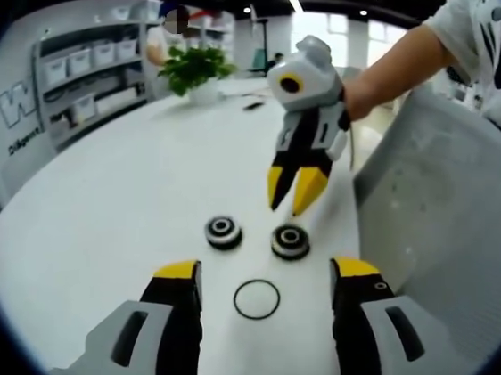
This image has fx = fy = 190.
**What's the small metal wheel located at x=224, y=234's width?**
4.2 centimetres

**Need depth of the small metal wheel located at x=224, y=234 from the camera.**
20.0 centimetres

